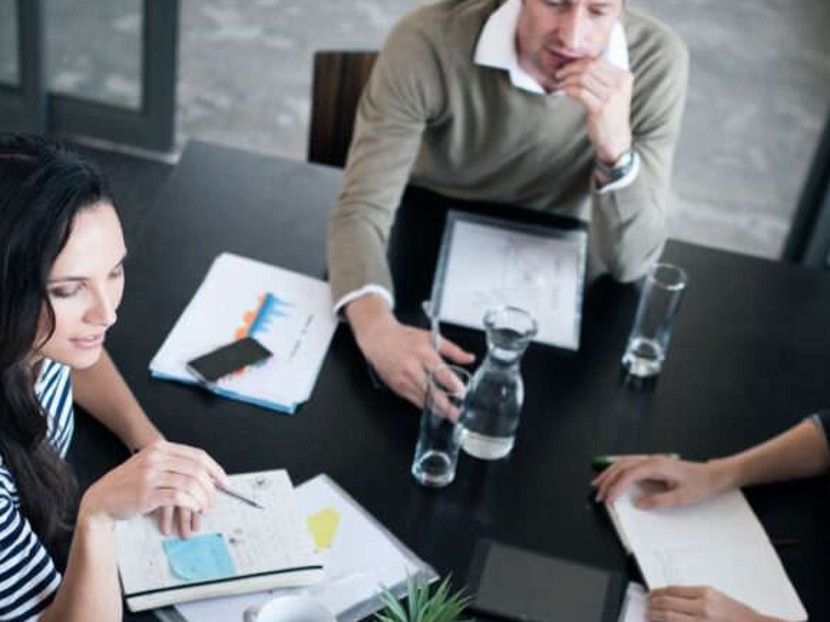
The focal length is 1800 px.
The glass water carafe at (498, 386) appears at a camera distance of 2.12 m.
